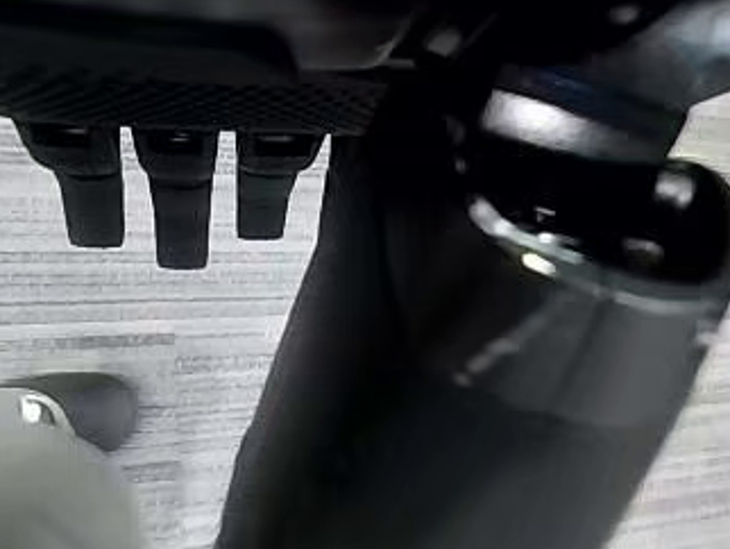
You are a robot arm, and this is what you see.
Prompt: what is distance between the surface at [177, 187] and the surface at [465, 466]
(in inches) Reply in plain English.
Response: Measured in 3D, the distance from the surface at [177, 187] to the surface at [465, 466] is 4.0in.

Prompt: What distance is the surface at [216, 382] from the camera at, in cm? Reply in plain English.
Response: The camera is separated from the surface at [216, 382] by 56.8cm.

